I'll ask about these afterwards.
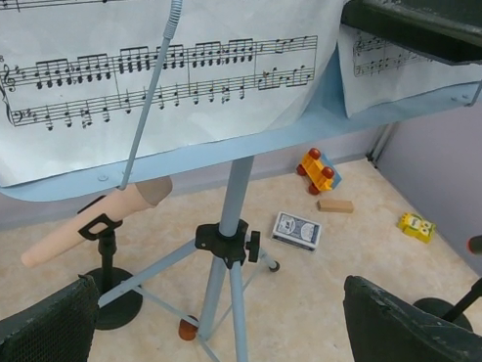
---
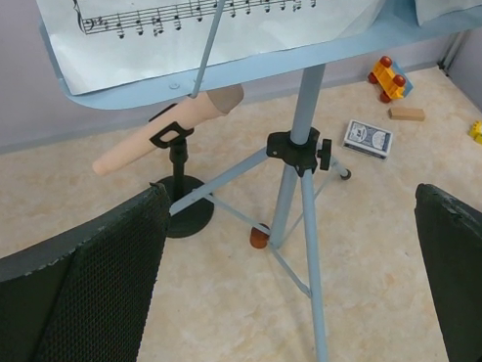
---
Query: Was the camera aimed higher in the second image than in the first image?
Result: No
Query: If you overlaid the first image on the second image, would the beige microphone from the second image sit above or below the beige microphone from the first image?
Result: Above
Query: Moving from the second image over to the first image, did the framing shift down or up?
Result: Up
